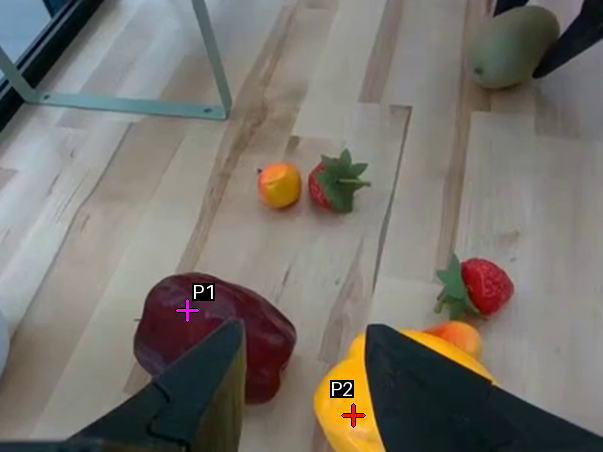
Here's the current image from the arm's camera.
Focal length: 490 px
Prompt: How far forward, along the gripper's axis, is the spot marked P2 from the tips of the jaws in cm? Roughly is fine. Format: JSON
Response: {"answer_cm": 7}

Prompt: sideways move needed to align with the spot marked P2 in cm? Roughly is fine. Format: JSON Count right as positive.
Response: {"right_cm": 3}

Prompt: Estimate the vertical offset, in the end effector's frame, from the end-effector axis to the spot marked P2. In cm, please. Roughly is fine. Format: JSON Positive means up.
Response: {"up_cm": -8}

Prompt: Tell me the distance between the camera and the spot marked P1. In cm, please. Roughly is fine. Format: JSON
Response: {"answer_cm": 24}

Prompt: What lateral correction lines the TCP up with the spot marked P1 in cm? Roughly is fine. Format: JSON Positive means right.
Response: {"right_cm": -5}

